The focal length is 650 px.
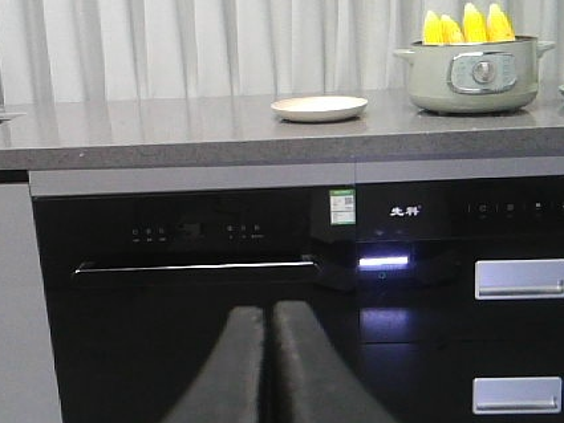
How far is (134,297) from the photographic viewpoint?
1.200 metres

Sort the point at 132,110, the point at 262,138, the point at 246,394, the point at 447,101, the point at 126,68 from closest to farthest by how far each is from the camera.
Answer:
the point at 246,394, the point at 262,138, the point at 447,101, the point at 132,110, the point at 126,68

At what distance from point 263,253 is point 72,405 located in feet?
1.565

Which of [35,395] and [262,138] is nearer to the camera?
[262,138]

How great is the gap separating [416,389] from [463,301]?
0.638 ft

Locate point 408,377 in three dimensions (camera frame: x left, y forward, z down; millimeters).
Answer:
(-233, 1255, 308)

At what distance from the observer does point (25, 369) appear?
1.254 meters

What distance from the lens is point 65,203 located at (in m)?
1.162

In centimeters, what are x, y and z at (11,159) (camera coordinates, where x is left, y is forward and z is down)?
(47.0, 114.3, -9.0)

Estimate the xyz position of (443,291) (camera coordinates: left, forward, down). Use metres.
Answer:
(-0.288, 1.200, 0.142)

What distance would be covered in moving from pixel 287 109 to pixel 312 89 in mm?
491

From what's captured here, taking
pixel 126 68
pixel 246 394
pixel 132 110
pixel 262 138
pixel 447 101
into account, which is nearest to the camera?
pixel 246 394

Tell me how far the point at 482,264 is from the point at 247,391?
3.784 feet

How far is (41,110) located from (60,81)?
172 millimetres

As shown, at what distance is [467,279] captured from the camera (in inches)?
46.94

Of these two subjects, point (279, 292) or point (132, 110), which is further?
point (132, 110)

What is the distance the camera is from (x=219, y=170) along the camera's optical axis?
1.140 meters

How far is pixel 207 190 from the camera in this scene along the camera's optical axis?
45.32 inches

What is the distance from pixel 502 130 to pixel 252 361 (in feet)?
3.545

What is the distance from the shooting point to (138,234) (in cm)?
117.7

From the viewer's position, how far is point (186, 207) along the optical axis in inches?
45.74

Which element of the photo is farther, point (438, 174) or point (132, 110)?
point (132, 110)

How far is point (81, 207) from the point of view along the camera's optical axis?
1164 millimetres
